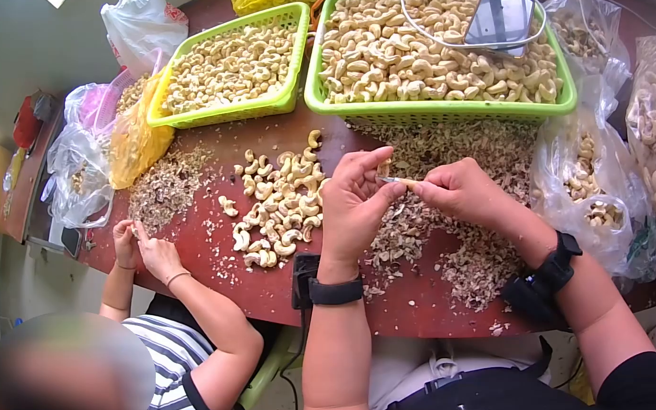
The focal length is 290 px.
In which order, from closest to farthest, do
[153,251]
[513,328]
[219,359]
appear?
[513,328], [219,359], [153,251]

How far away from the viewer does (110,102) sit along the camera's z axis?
0.663m

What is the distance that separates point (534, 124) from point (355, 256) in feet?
0.978

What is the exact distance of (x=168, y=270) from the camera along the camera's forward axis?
1.224 ft

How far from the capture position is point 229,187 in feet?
1.522

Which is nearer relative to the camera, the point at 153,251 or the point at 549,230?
the point at 549,230

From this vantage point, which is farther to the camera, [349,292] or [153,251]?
[153,251]

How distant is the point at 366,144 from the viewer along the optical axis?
41.6 cm

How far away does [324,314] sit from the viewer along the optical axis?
29.4cm

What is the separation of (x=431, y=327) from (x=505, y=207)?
6.56 inches

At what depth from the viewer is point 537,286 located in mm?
253

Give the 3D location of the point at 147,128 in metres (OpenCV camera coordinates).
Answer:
(-0.366, -0.152, 0.496)

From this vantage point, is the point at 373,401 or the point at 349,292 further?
the point at 373,401

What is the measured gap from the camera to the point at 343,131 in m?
0.431

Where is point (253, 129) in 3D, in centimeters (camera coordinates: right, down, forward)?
(-12.9, -13.1, 48.4)

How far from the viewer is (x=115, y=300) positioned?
1.461ft

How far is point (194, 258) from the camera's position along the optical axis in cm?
44.8

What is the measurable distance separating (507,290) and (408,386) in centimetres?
19.9

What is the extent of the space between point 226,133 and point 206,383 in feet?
1.367

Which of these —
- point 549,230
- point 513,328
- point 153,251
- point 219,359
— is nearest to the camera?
point 549,230

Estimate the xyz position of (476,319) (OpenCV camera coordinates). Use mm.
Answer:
(177, 139, 300)

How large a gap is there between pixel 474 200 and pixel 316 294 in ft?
0.615

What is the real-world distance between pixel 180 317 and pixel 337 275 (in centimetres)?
36.8
